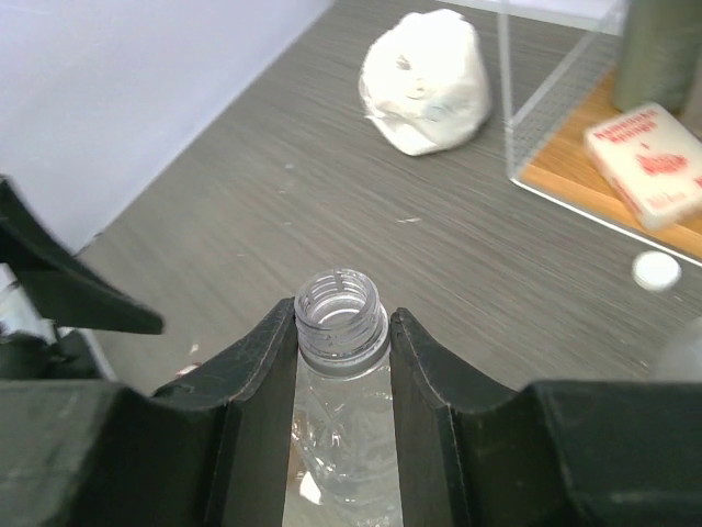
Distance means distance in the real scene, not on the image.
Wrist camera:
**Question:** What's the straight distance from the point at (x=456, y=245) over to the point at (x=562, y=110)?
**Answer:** 7.4 inches

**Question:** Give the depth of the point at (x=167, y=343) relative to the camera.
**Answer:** 20.6 inches

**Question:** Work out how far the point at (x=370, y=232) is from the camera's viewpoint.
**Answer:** 19.4 inches

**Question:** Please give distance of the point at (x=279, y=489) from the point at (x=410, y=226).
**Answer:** 15.4 inches

